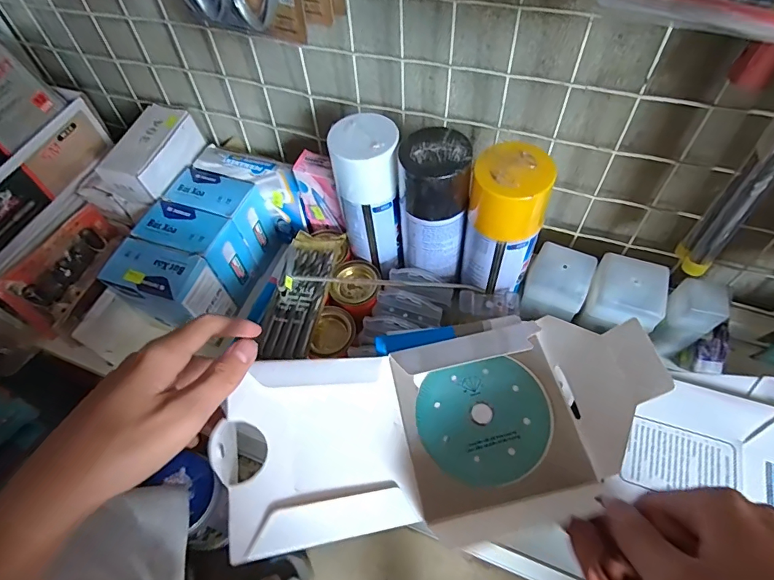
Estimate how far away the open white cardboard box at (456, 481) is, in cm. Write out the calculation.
Edge pixels: (213, 467), (673, 384)
Real size: about 33.9 cm
Apparent size = sqrt((673 - 213)^2 + (467 - 384)^2) = 467 px
Focal length: about 440 px
Depth = focal length * real size / apparent size = 440 * 33.9 / 467 = 31.9 cm
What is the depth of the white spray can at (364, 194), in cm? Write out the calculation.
Edge pixels: (378, 113), (382, 275)
Real size: about 16.2 cm
Apparent size = sqrt((382 - 378)^2 + (275 - 113)^2) = 162 px
Depth = focal length * real size / apparent size = 440 * 16.2 / 162 = 44.0 cm
